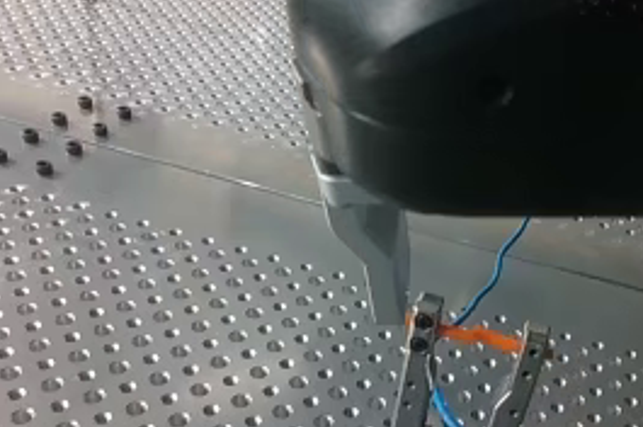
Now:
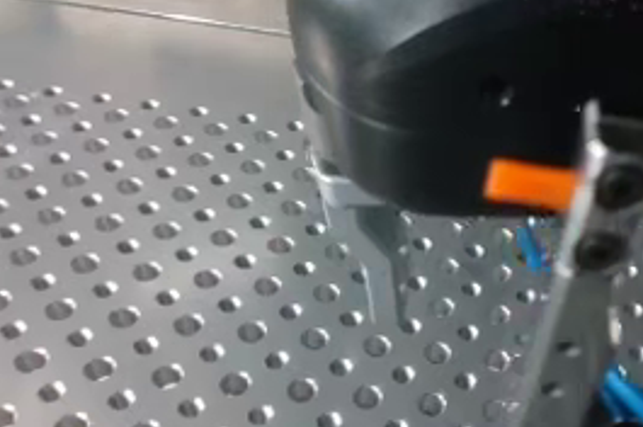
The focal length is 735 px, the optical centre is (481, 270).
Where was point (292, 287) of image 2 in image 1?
[314, 385]
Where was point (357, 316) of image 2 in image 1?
[355, 411]
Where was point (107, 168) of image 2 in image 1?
[205, 289]
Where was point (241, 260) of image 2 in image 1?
[283, 363]
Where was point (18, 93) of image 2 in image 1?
[153, 231]
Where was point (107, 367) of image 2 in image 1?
[184, 420]
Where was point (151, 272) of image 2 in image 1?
[222, 363]
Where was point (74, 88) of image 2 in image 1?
[191, 232]
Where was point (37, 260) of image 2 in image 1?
[150, 345]
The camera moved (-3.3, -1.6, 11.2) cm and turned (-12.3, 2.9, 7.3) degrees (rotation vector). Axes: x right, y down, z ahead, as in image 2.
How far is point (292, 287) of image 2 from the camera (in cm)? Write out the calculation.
In image 1: (314, 385)
Lens distortion: small
Corrected for the turn = (314, 385) rotated by (12.3, -2.9, -7.3) degrees = (283, 250)
Shift in y = 250 - 287 = -37 px
Pixels from centre = 250 - 270 = -20 px
Depth = (focal length * move down - pixels from centre * move ahead) / shift = (735 * (-1.6) - (-20) * 11.2) / (-37) = (-1176 - (-224)) / (-37) = -952 / (-37) = 25.7 cm
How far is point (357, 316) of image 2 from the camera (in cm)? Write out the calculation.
In image 1: (355, 411)
Lens distortion: small
Corrected for the turn = (355, 411) rotated by (12.3, -2.9, -7.3) degrees = (328, 269)
Shift in y = 269 - 316 = -47 px
Pixels from centre = 269 - 270 = -1 px
Depth = (focal length * move down - pixels from centre * move ahead) / shift = (735 * (-1.6) - (-1) * 11.2) / (-47) = (-1176 - (-11.2)) / (-47) = -1164.8 / (-47) = 24.8 cm
